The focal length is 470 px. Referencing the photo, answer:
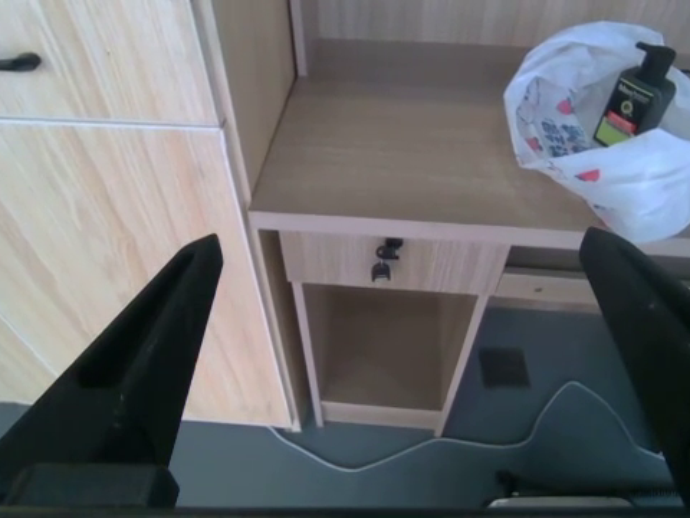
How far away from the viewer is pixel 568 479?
0.933 meters

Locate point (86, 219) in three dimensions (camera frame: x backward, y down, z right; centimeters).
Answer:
(-56.1, -4.6, -30.2)

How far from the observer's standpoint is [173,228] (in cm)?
55.9

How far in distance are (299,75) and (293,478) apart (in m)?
0.758

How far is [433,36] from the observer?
0.785 metres

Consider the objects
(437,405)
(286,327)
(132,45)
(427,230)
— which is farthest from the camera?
(437,405)

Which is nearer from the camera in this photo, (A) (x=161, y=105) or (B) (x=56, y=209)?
(A) (x=161, y=105)

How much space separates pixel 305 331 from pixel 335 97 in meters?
0.356

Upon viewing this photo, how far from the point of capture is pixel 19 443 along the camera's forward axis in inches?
2.83

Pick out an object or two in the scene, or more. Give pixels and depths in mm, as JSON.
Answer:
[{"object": "bag", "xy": [661, 176], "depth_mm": 462}]

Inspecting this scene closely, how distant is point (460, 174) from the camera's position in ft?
1.886

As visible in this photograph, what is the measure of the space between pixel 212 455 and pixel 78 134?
2.429ft

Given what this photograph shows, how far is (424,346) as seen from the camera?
1019mm

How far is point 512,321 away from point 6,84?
3.509 ft

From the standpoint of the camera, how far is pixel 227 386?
835 mm

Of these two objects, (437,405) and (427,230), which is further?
(437,405)

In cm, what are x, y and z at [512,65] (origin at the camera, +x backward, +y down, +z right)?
(-74.6, -30.4, 26.4)

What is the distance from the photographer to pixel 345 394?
95.5 cm
